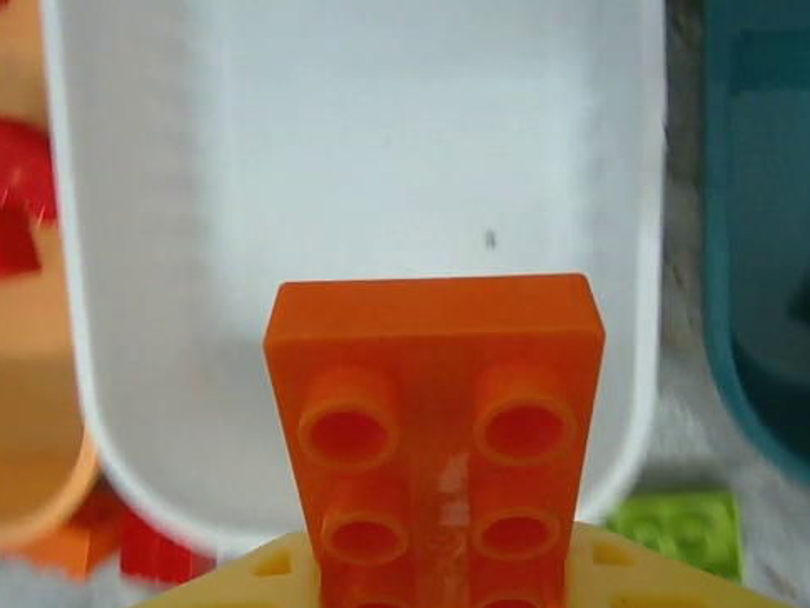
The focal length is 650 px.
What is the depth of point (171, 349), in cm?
22.4
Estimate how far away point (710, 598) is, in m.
0.069
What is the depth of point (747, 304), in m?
0.217
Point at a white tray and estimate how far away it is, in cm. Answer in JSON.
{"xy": [293, 97], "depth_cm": 23.5}
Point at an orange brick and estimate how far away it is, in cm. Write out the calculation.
Pixel: (435, 398)
Endpoints: (299, 488), (577, 479)
Span in pixels = √((577 - 299)² + (488 - 479)²) = 278 px
True span ≈ 3.1 cm
Distance = focal length × true span / span in pixels = 650 × 3.1 / 278 = 7.2 cm
